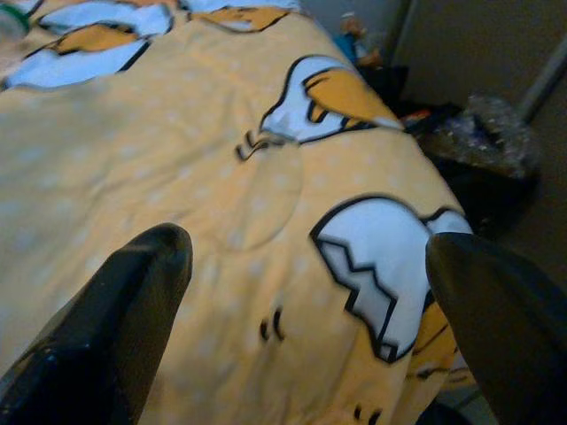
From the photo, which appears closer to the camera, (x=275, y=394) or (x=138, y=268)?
(x=138, y=268)

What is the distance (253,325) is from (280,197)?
0.09 meters

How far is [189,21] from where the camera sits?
0.46 meters

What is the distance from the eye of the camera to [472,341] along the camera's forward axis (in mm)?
84

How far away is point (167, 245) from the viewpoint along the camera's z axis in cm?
8.6

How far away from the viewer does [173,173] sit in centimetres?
26.8

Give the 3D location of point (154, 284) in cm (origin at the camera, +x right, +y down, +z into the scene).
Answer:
(-2.6, 1.5, 7.5)

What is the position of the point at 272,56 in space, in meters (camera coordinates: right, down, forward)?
(-0.011, -0.176, 0.409)

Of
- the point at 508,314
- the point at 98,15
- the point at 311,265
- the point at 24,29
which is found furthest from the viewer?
the point at 98,15

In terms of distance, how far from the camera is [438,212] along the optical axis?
300mm

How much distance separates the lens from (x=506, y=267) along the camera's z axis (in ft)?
0.24

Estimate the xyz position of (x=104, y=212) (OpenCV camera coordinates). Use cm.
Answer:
(-11.7, 0.1, 24.0)

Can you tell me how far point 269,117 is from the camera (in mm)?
328

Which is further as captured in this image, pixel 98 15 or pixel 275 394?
pixel 98 15

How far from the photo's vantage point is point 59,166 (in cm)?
25.3

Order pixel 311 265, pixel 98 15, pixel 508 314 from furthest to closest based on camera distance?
pixel 98 15
pixel 311 265
pixel 508 314

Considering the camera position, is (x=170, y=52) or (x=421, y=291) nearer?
(x=421, y=291)

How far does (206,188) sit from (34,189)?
11.1 cm

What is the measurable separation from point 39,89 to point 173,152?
134mm

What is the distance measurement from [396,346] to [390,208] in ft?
0.33

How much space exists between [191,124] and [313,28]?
0.998 ft

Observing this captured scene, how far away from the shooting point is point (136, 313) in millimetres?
67

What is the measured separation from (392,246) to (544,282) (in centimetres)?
19.8
